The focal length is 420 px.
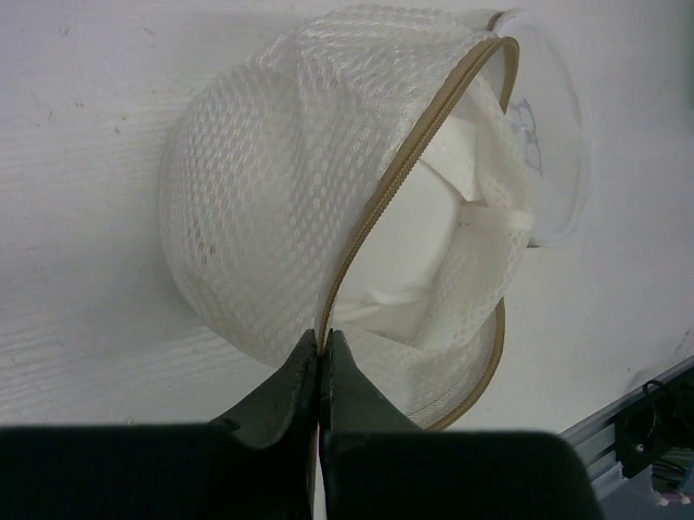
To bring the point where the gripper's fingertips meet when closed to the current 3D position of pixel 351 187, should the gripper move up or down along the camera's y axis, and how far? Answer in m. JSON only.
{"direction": "up", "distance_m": 0.050}

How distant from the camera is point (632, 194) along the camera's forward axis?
39.1cm

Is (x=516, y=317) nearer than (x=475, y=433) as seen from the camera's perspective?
No

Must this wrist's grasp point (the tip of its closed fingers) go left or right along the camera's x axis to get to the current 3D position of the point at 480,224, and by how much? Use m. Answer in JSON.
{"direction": "right", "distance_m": 0.072}

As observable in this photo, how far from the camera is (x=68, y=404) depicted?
20.0 cm

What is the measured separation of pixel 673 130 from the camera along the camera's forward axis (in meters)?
0.411

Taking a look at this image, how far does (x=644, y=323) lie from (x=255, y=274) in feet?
1.410

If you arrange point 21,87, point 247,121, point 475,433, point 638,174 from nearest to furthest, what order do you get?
point 475,433 < point 247,121 < point 21,87 < point 638,174

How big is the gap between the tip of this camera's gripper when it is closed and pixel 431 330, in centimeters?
8.3

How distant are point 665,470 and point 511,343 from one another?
31.2 centimetres

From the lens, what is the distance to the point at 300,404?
0.272ft

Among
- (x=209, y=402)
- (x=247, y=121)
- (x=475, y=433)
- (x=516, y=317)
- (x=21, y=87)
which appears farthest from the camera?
(x=516, y=317)

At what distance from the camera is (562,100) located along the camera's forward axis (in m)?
0.332

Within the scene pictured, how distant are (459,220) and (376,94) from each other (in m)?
0.098

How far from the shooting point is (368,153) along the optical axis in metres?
0.138

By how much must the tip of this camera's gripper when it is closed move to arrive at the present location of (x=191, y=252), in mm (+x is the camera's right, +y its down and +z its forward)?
(-57, -29, 20)

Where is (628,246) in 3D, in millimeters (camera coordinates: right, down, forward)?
(260, -16, 396)

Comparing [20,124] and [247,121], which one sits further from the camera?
[20,124]

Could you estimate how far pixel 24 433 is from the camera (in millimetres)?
33

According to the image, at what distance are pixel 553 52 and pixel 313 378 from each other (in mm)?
334

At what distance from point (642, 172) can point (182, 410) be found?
0.434 m

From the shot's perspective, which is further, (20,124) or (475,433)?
(20,124)

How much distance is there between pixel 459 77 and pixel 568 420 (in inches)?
14.10

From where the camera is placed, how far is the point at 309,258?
14.9cm

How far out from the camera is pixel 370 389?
0.300ft

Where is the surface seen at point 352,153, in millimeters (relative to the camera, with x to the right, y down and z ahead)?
(0, -37, 140)

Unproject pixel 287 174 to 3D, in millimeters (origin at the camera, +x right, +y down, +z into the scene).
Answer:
(-24, -32, 151)
